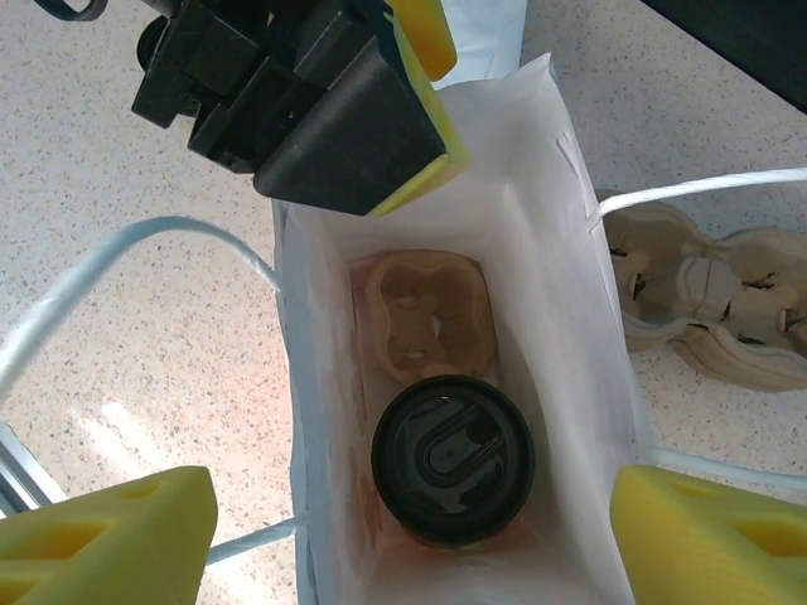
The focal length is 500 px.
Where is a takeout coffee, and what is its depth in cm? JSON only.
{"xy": [454, 459], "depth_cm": 26.0}
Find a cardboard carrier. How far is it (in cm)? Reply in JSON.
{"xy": [424, 313], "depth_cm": 41.1}
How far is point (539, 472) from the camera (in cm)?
27.4
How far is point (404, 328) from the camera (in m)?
0.402
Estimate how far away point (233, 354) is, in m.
0.422
